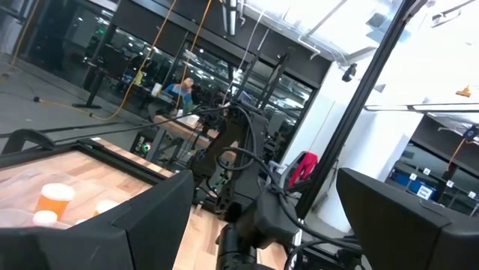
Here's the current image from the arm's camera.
how far should the hand go to the side and up or down to be in front of the white cap located at <46, 217>
Answer in millimeters.
290 mm left, 169 mm down.
From this vantage point, how far off is the white cap located at <46, 217> in millimeters?
342 mm.
